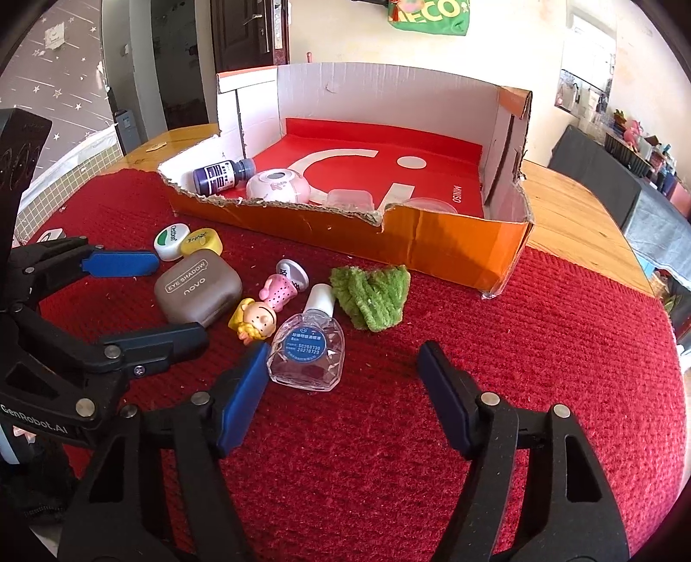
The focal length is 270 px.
Along the viewing direction, how far away is point column 230, row 377 in centimeters? -> 8
Tell me how far into the scene point column 314, row 212 sits, measured from the camera. Report lengths in centimeters. -> 12
Has point column 401, row 320 got more than 9.6 cm of space between it and the camera? Yes or no? -> yes
Please compute the straight-line distance between point column 336, row 423 and point column 399, row 81. Report lengths in centimeters. -> 33
Depth of point column 320, row 317 from the viewer in centimeters? -> 12
How far into the scene is point column 336, row 423, counting from the camera in centimeters? -> 10
Which is closest to the camera between point column 174, row 393 and point column 399, row 81? -> point column 174, row 393
